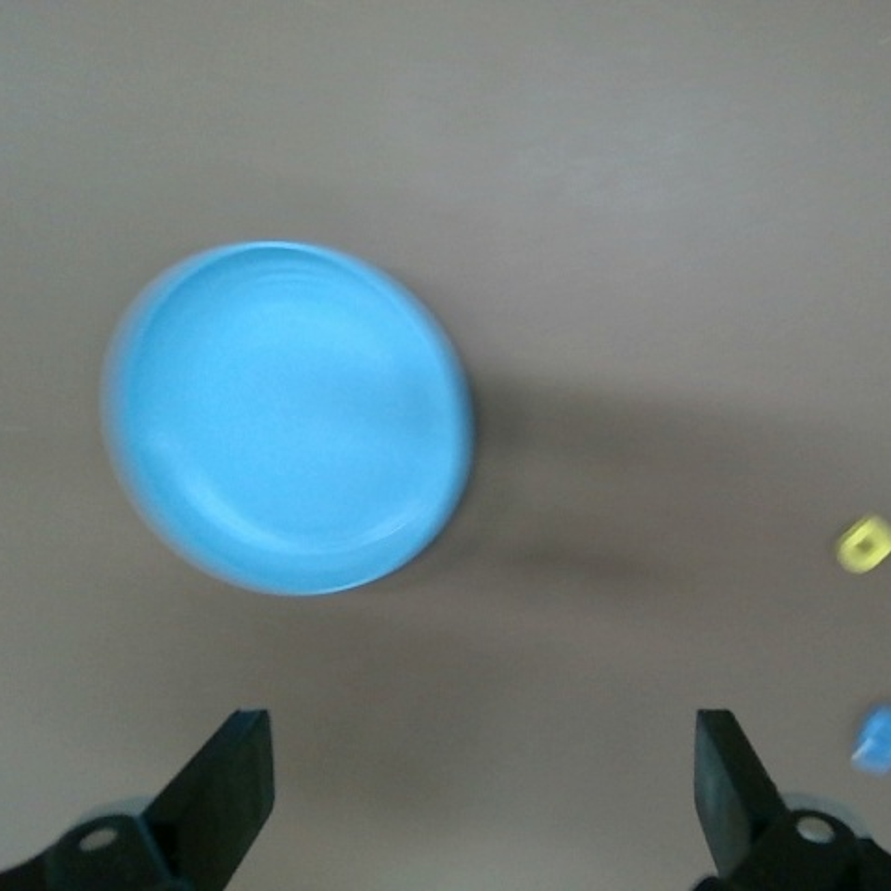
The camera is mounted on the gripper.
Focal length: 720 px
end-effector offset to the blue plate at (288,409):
Left: 12.8 cm; up: 6.6 cm; forward: 25.0 cm.
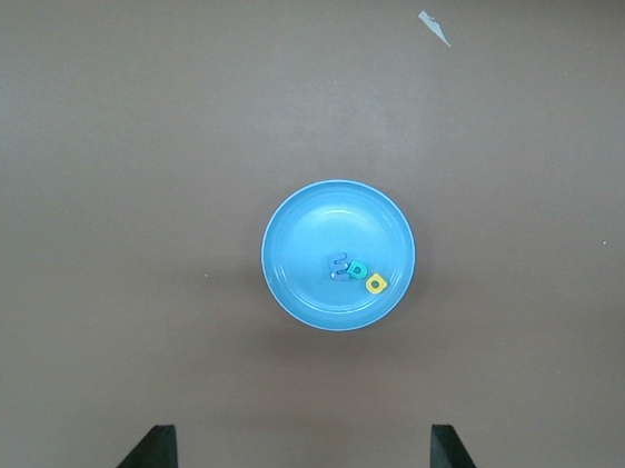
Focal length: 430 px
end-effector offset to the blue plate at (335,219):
Right: 1.3 cm; up: 9.5 cm; forward: 40.9 cm.
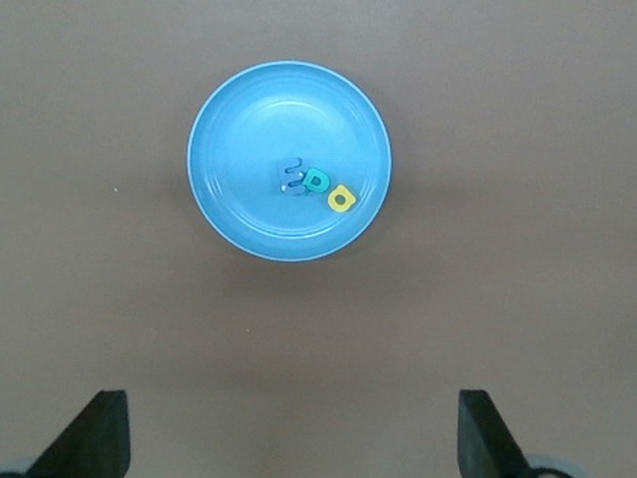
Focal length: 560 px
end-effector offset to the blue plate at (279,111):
Left: 4.1 cm; up: 10.6 cm; forward: 39.6 cm.
